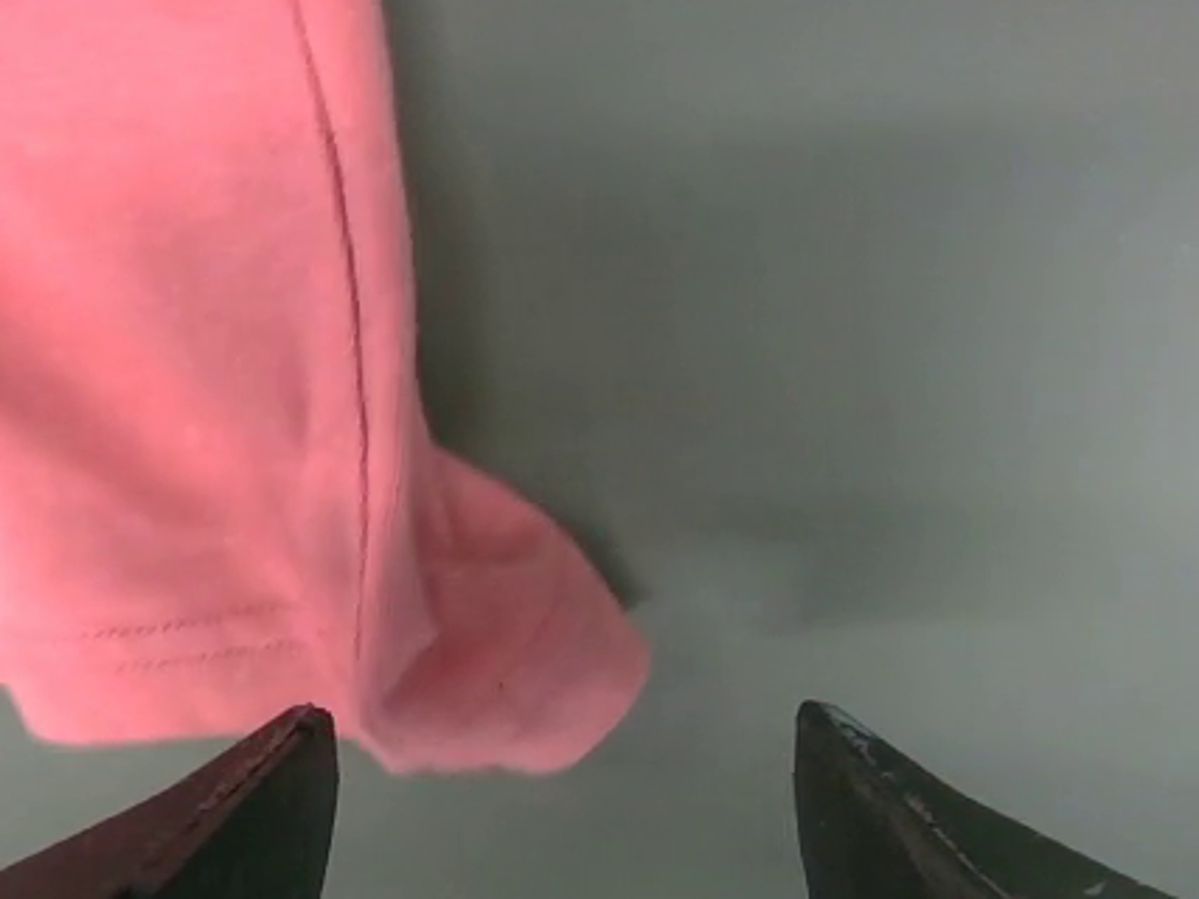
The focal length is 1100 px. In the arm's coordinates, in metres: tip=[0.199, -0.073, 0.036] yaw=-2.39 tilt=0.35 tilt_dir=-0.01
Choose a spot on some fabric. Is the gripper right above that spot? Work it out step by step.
Fabric: pixel (29, 403)
Where the gripper would land: (595, 647)
Error right in the picture ≈ -0.084 m
Error up in the picture ≈ 0.033 m
Picture right, in the arm's axes = (cos(yaw), sin(yaw)) = (cos(-2.39), sin(-2.39)) = (-0.731, -0.683)
Picture up, in the arm's axes = (-sin(yaw), cos(yaw)) = (0.683, -0.731)
Move = error right * picture right + error up * picture up = -0.084 * (-0.731, -0.683) + 0.033 * (0.683, -0.731) = (0.084, 0.033) m
New position = tip + move = (0.199, -0.073) + (0.084, 0.033) = (0.283, -0.040) m
Distance to move = sqrt(0.084^2 + 0.033^2) = 0.090 m
Lined up (within 0.02 m)? 0.090 >= 0.02, so no
